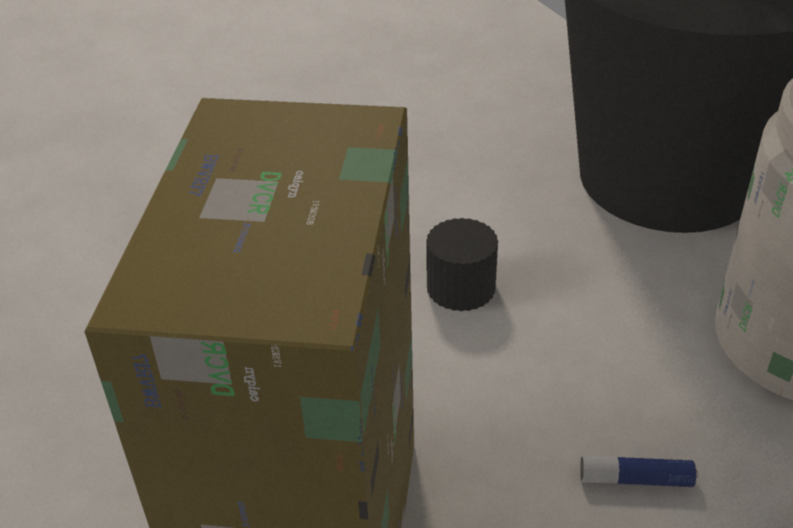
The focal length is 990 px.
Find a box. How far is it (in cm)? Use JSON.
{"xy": [268, 322], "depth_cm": 23.5}
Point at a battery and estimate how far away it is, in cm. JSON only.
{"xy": [638, 471], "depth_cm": 39.0}
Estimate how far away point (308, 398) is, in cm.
24.2
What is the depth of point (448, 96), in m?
0.617
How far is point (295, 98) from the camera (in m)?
0.619
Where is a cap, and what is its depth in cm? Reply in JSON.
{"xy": [461, 264], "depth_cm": 45.4}
